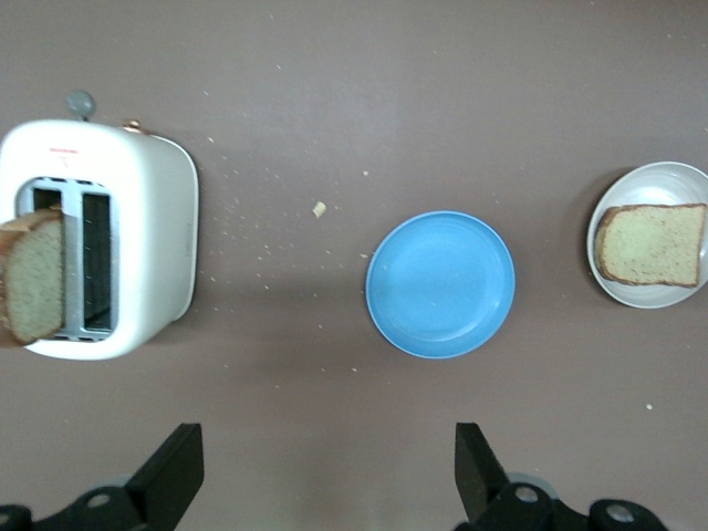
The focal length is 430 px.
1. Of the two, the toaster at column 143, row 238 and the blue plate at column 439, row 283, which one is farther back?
the blue plate
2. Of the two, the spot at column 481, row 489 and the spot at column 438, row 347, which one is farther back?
the spot at column 438, row 347
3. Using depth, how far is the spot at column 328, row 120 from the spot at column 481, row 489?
~0.492 m
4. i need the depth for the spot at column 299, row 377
~0.595 m
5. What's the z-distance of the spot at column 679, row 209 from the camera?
~0.565 m
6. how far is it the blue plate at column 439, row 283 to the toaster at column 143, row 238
~0.364 m
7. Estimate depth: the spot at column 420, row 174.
~0.556 m
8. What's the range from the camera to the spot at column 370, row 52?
~0.523 m
